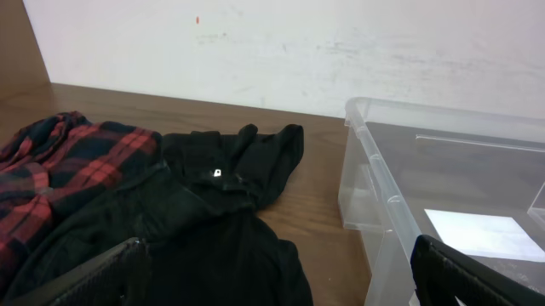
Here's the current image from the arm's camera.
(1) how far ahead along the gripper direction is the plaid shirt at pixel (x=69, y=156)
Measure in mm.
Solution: 219 mm forward.
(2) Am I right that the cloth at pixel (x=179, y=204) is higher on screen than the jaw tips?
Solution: Yes.
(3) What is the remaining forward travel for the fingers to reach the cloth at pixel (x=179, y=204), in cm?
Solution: Around 13.4 cm forward.
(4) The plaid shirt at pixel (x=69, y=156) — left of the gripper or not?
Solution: Yes.
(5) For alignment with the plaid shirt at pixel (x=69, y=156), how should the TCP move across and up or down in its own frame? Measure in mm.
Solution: You'd move 243 mm to the left and 74 mm down.
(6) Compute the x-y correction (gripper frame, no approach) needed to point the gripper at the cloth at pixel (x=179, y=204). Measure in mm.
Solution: The sideways and vertical offset from the gripper's axis to the cloth at pixel (x=179, y=204) is 86 mm to the left and 79 mm down.
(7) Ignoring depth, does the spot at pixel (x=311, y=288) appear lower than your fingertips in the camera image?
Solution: Yes.
